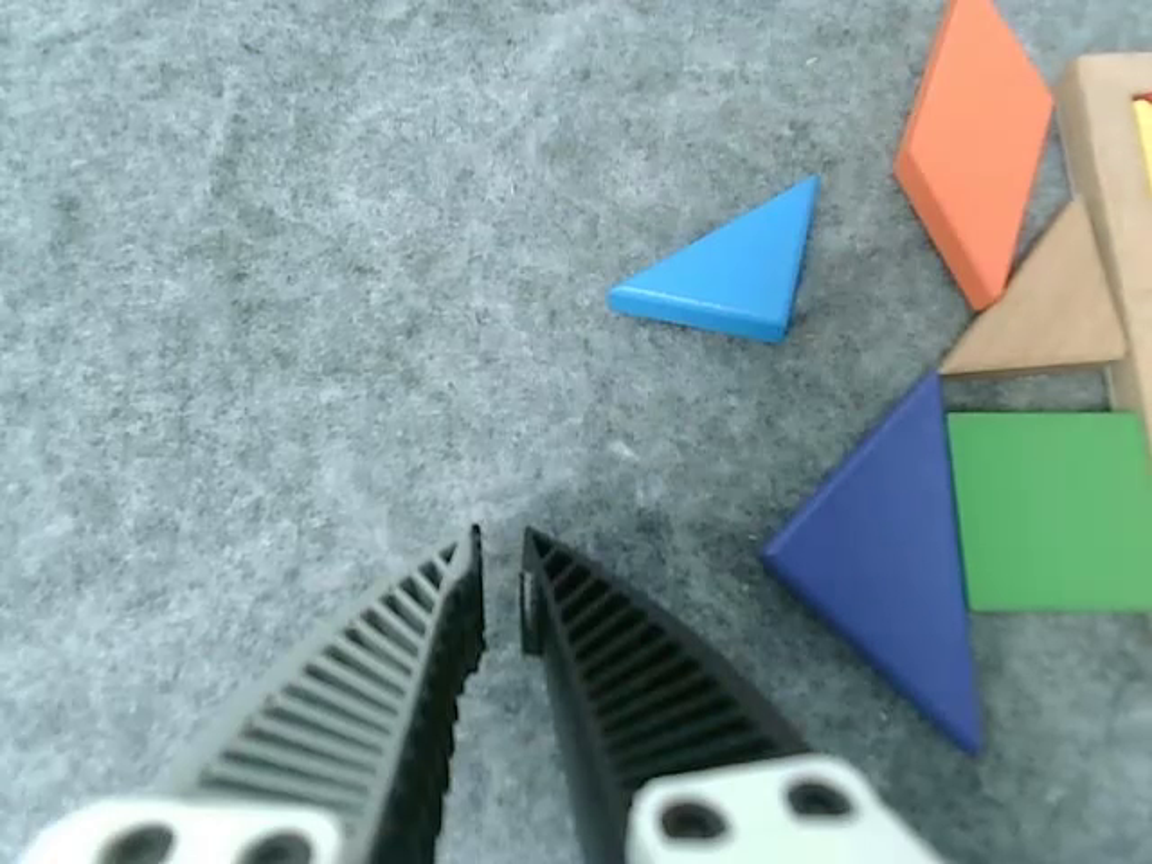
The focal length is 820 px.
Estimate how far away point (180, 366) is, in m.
0.152
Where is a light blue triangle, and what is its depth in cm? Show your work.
Location: (722, 278)
Edge pixels: (708, 232), (769, 340)
Size in the image = sqrt((769 - 708)^2 + (340 - 232)^2) = 124 px
True size ≈ 2.3 cm
Distance = focal length * true size / size in the image = 820 * 2.3 / 124 = 15.2 cm
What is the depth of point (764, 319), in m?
0.144
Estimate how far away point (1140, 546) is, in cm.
13.8
